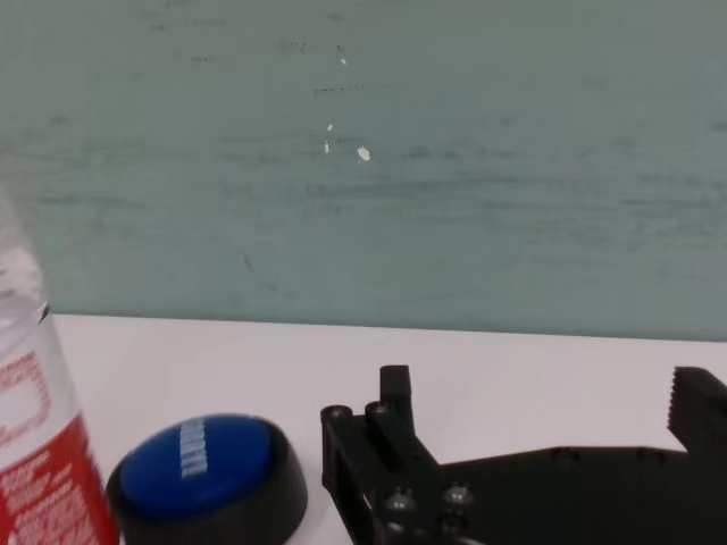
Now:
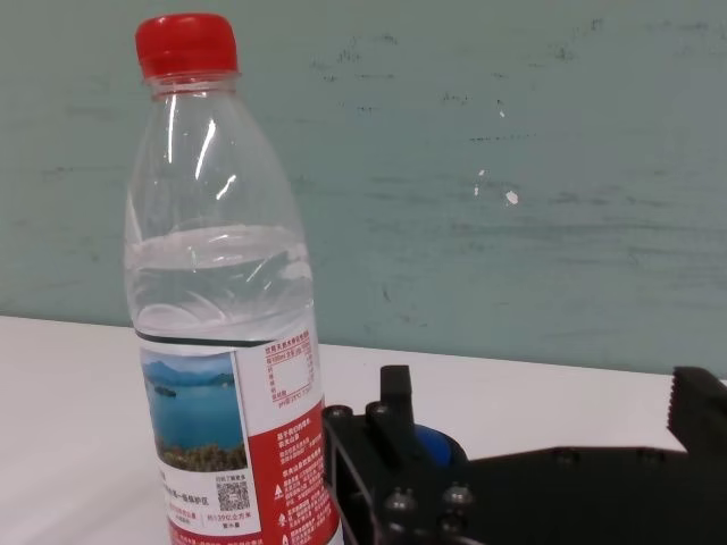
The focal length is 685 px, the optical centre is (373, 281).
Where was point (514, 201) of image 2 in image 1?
[366, 158]
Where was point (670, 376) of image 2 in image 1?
[535, 332]
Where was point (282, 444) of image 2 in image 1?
[10, 487]
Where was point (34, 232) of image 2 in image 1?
out of view
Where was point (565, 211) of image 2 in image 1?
[419, 167]
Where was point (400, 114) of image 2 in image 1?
[238, 64]
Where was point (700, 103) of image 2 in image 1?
[546, 44]
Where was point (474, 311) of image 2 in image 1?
[338, 277]
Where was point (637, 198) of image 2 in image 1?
[490, 149]
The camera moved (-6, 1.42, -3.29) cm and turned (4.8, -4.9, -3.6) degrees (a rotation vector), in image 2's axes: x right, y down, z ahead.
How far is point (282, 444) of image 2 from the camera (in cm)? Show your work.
In image 1: (10, 487)
Lens distortion: small
Corrected for the turn = (10, 487) rotated by (-4.8, 4.9, 3.6) degrees = (60, 520)
Disparity in x = 60 - 282 = -222 px
Pixels from centre = 60 - 373 = -313 px
Depth = (focal length * move right - pixels from centre * move ahead) / disparity = (685 * (-6) - (-313) * (-3.29)) / (-222) = (-4110 - 1029.77) / (-222) = -5139.77 / (-222) = 23.2 cm
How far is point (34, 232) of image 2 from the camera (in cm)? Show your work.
In image 1: out of view, so can't triangulate
Depth ~ 71.4 cm
